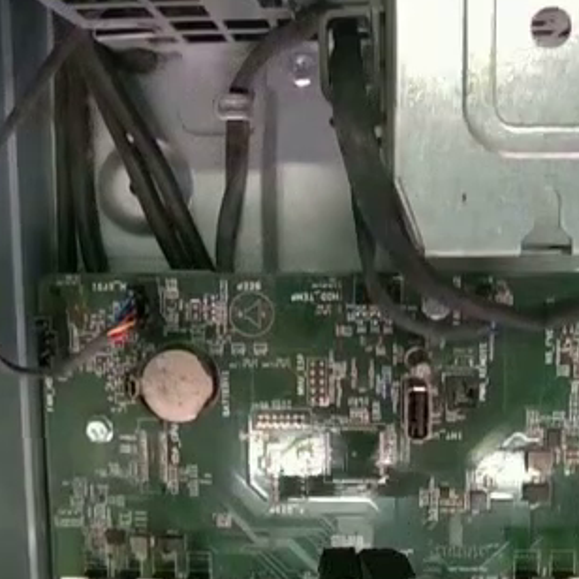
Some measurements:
The breadth of the round silver coin battery is about 2.1 cm.
Of the round silver coin battery and the folded grey sheet-metal bracket, the camera is closer to the folded grey sheet-metal bracket.
